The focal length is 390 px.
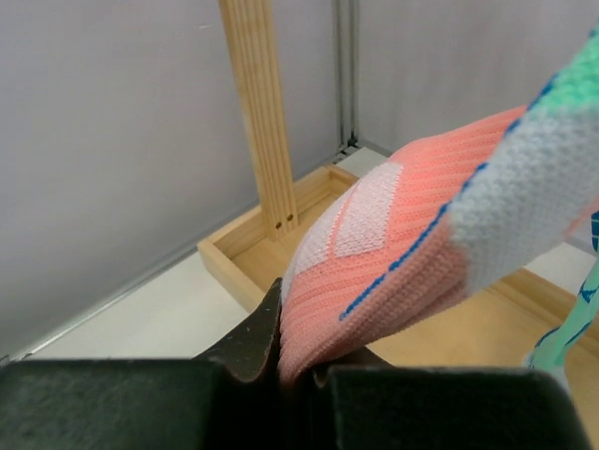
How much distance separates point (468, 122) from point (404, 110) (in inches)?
4.58

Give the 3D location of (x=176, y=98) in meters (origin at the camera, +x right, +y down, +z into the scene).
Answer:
(-0.159, -0.164, 0.508)

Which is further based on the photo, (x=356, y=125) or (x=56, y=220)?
(x=356, y=125)

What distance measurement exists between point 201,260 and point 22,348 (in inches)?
9.88

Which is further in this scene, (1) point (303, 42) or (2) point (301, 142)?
(2) point (301, 142)

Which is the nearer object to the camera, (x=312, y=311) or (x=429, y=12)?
(x=312, y=311)

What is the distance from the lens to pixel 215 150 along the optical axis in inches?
23.07

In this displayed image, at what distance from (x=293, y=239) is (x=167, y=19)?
310 mm

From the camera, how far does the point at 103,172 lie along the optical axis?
48.8 centimetres

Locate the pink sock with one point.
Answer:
(403, 249)

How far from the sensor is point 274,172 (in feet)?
1.566

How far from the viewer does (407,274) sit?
0.198 feet

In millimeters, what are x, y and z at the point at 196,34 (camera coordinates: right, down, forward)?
(-127, -236, 486)

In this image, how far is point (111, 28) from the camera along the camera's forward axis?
16.60 inches

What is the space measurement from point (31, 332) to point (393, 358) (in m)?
0.466

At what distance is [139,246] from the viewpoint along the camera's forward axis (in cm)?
57.2

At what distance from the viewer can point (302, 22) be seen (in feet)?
1.896

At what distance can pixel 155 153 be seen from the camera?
20.60 inches
